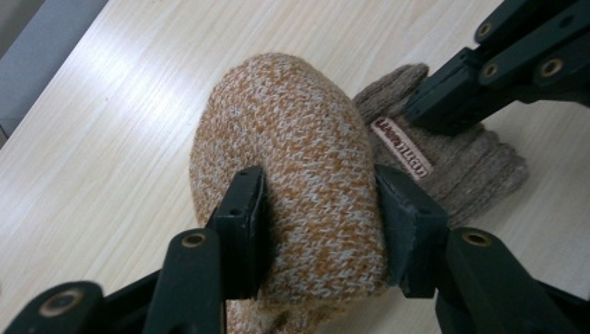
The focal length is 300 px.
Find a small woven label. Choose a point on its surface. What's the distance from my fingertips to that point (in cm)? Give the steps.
Where the fingertips would meet: at (320, 187), depth ~ 11.4 cm
Small woven label: at (400, 144), depth ~ 15.8 cm
Forward = object depth - fingertip depth = 15.8 - 11.4 = 4.4 cm
Right of the fingertips ~ 4.5 cm
Down from the fingertips ~ -2.0 cm
Distance = sqrt(forward**2 + right**2 + down**2) = sqrt(4.4**2 + 4.5**2 + (-2.0)**2) = 6.6 cm
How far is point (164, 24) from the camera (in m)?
0.298
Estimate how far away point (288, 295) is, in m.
0.081
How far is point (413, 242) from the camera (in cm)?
7.3
